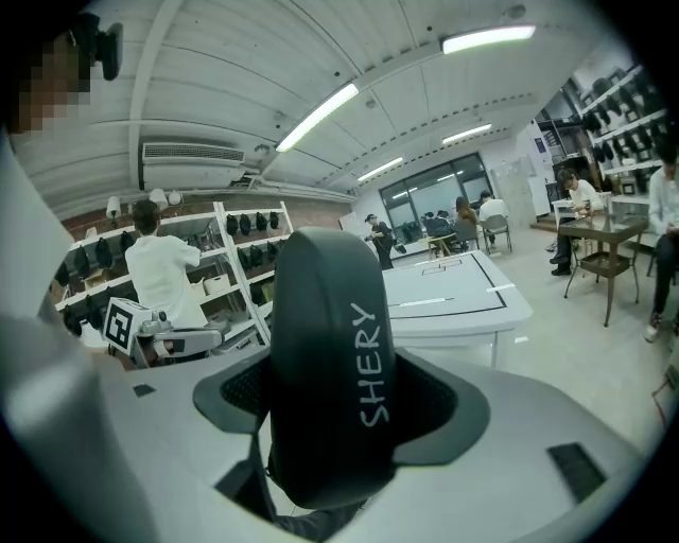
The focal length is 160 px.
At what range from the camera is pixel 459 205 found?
246.2cm

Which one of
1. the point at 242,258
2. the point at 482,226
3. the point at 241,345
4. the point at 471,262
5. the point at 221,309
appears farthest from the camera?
the point at 482,226

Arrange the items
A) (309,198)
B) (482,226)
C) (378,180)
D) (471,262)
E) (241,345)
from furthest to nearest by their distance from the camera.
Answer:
1. (378,180)
2. (309,198)
3. (482,226)
4. (241,345)
5. (471,262)

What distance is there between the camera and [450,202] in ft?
14.06

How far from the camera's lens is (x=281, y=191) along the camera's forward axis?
9.472 ft

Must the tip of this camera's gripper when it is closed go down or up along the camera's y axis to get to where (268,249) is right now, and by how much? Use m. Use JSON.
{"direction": "up", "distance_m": 0.283}

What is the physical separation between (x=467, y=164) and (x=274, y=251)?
5868 mm

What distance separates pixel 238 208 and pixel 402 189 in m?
4.92

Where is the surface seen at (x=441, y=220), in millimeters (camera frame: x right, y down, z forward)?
(2430, -1140, 3351)

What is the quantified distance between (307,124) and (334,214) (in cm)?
329.7

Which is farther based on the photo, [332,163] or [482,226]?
[332,163]

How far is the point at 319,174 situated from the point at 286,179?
832mm

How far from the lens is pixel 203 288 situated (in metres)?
1.32

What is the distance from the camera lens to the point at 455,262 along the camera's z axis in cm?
60.8

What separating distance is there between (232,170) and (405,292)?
255.6 centimetres

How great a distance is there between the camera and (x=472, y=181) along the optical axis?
373.9 cm

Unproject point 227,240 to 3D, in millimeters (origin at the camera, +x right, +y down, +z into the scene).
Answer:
(-1231, -305, 1541)

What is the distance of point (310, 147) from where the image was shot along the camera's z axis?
2.47 meters

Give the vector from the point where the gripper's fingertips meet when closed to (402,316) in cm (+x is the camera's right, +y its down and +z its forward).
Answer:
(17.3, 7.5, 29.0)

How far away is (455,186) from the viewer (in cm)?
405.4

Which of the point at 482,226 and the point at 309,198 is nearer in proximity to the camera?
the point at 482,226

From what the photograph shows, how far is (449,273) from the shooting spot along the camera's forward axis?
0.53m

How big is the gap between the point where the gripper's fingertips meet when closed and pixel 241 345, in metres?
1.82

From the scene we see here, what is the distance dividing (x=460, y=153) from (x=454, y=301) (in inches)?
231.14

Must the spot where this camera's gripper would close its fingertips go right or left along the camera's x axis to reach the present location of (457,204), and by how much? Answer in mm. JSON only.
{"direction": "right", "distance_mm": 2226}

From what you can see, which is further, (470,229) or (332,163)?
(332,163)

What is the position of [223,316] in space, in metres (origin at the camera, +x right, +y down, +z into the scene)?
(-1.171, 0.491, 1.373)
